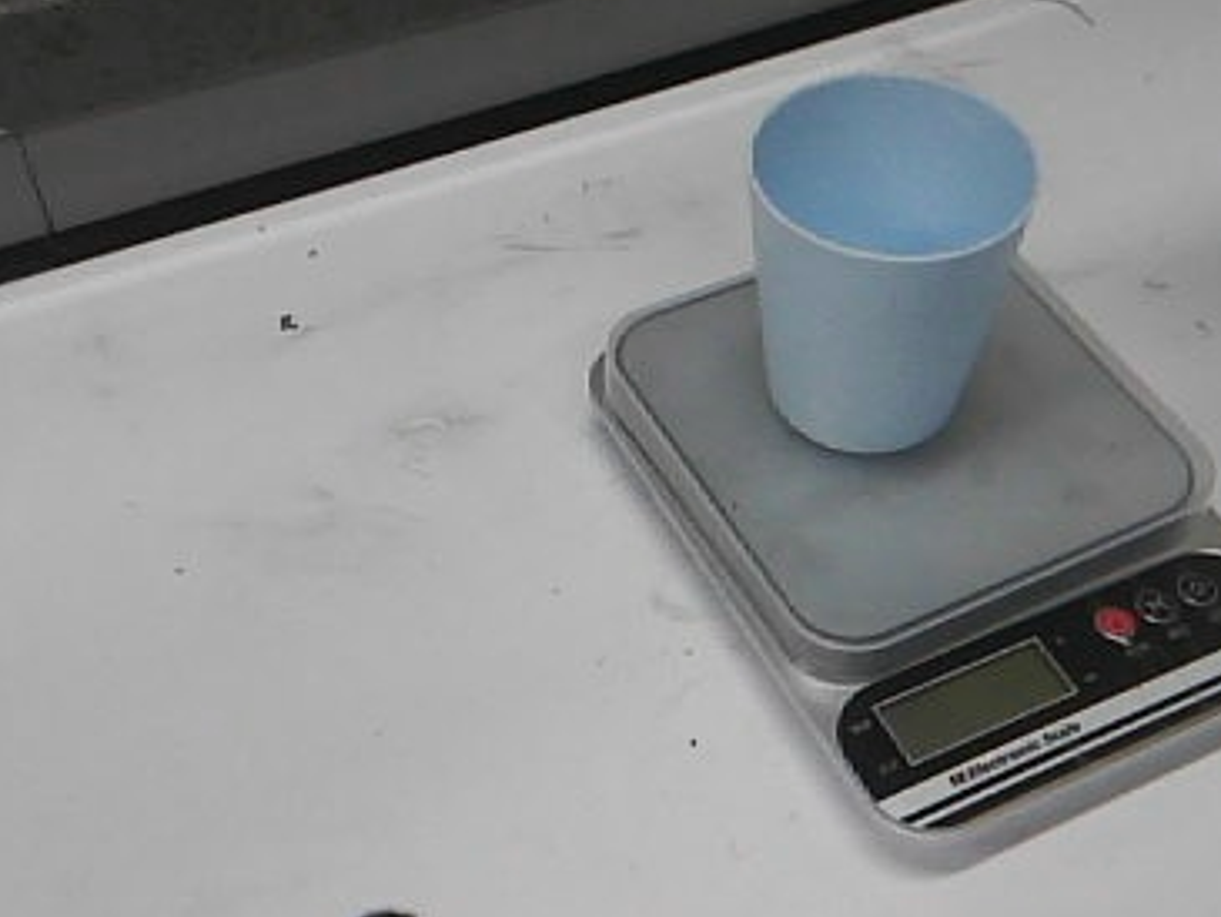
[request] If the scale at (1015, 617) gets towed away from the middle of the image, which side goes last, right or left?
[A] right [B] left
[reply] B
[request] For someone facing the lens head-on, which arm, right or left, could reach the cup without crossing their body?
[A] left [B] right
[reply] A
